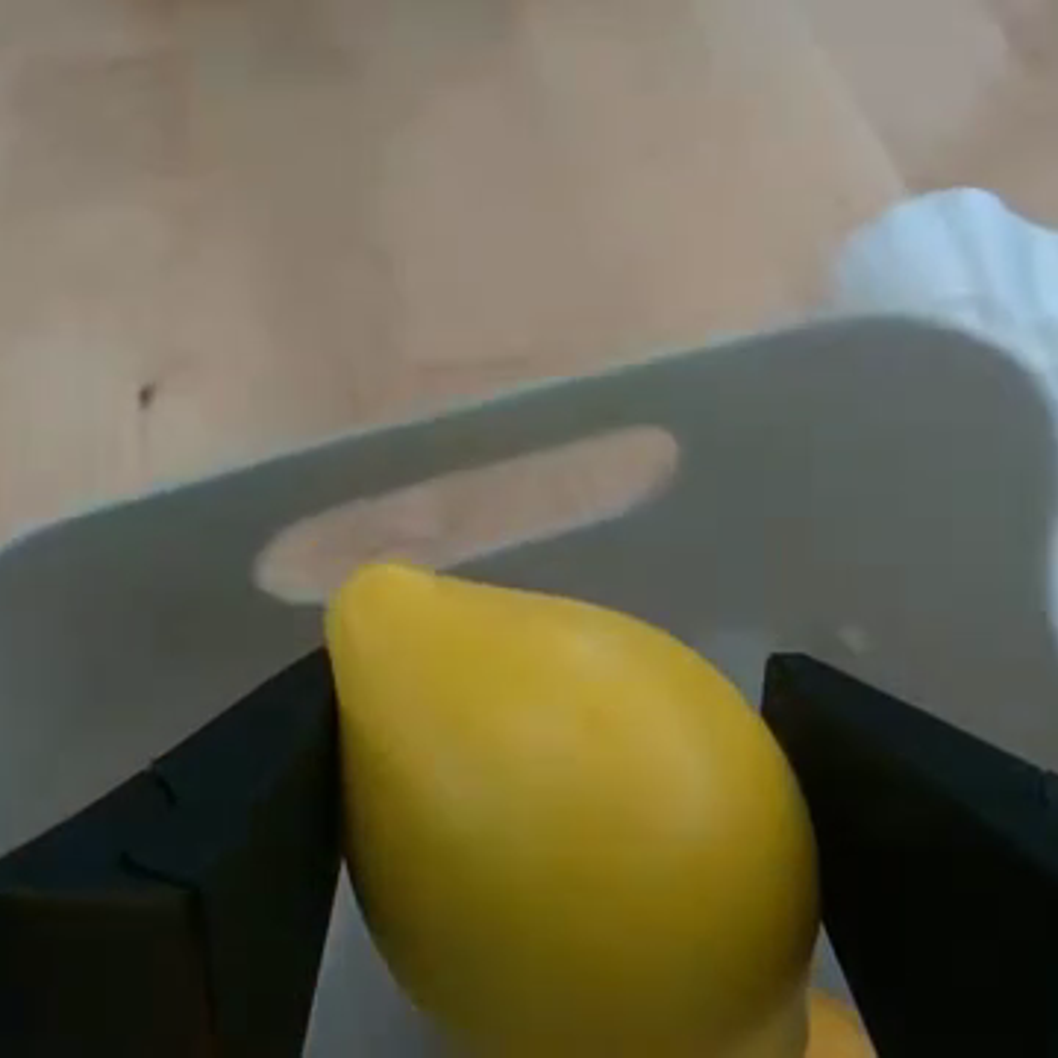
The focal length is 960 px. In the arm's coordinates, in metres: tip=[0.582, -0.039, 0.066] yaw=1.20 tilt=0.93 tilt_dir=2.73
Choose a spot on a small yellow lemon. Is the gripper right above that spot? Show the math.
Small yellow lemon: at (568, 824)
Going straight down, the gripper lands at: (577, 705)
Error right in the image ≈ -0.005 m
Error up in the image ≈ -0.021 m
Image right, in the arm's axes = (cos(yaw), sin(yaw)) = (cos(1.20), sin(1.20)) = (0.362, 0.932)
Image up, in the arm's axes = (-sin(yaw), cos(yaw)) = (-0.932, 0.362)
Move = error right × image right + error up × image up = -0.005 × (0.362, 0.932) + (-0.021) × (-0.932, 0.362) = (0.018, -0.012) m
Goal = tip + move = (0.582, -0.039) + (0.018, -0.012) = (0.600, -0.051) m
Distance to move = √(0.018² + (-0.012)²) = 0.022 m
Lined up (within 0.02 m)? 0.022 ≥ 0.02, so no
